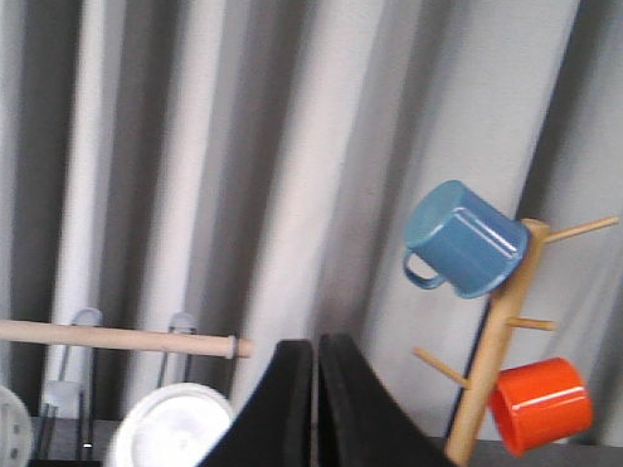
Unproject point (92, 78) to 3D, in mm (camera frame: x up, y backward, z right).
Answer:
(122, -490, -172)

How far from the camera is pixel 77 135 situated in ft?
1.668

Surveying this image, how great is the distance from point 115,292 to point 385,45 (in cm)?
33.9

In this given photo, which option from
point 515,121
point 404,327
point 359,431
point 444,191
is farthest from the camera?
point 404,327

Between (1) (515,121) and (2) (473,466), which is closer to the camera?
(1) (515,121)

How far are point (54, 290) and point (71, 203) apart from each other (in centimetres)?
11.9

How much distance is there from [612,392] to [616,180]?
0.828 feet

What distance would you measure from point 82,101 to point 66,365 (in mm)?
249

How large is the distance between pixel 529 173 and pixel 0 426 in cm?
50.2

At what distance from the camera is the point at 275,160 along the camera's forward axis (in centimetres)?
57.6

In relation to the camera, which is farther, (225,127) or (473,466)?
(473,466)

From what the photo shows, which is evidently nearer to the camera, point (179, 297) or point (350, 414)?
point (350, 414)

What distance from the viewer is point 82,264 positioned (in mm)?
545

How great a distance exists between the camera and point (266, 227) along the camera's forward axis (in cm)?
58.8

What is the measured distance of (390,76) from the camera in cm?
55.2

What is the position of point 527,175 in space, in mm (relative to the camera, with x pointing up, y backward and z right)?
(59, -618, 219)

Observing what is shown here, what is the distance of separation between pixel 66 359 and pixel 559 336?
19.21 inches

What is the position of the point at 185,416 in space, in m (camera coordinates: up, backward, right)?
(-0.115, -0.395, -0.079)

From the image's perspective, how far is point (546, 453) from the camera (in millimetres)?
690

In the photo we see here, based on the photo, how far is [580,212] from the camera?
615 mm

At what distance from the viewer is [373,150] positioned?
579mm

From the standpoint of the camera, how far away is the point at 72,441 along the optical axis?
0.577m

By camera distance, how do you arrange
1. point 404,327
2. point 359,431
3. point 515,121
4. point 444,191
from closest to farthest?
point 359,431 < point 444,191 < point 515,121 < point 404,327
